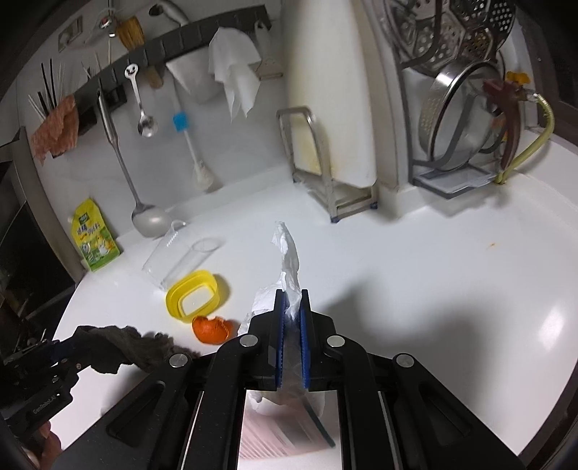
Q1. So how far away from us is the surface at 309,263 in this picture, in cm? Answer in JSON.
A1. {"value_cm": 26.7}

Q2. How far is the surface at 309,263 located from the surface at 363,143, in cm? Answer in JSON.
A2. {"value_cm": 15.0}

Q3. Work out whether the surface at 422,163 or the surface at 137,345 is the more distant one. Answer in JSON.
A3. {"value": "surface at 422,163"}

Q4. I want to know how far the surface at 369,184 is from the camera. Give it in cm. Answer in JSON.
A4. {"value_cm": 21.4}

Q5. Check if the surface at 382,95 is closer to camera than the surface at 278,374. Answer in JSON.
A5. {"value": false}

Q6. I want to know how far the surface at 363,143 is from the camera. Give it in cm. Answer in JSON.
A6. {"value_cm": 19.2}

